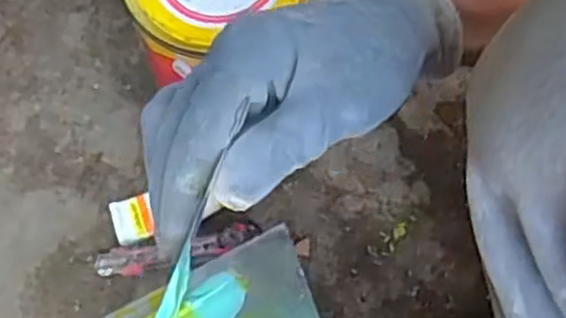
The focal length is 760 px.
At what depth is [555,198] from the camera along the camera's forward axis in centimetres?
24.9

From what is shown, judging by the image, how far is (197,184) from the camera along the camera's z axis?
317mm

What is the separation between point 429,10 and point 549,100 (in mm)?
144

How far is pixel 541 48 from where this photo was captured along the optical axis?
236mm

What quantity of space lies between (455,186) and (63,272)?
36.3 cm

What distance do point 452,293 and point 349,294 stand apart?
92mm

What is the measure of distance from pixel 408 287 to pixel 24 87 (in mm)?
409

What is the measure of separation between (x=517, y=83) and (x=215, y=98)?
13.3cm

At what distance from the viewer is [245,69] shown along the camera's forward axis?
337 millimetres

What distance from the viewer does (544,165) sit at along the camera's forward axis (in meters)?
0.239

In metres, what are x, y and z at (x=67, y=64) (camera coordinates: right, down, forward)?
(-0.208, -0.090, 0.750)

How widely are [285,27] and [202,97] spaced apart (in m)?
0.050

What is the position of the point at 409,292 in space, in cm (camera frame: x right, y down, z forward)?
(11.2, 11.9, 66.2)

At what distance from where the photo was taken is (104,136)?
718mm

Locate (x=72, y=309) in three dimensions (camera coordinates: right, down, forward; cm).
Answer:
(-18.5, 13.4, 66.5)

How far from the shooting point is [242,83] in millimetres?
335

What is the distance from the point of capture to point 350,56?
346mm

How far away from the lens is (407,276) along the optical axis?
0.667 metres
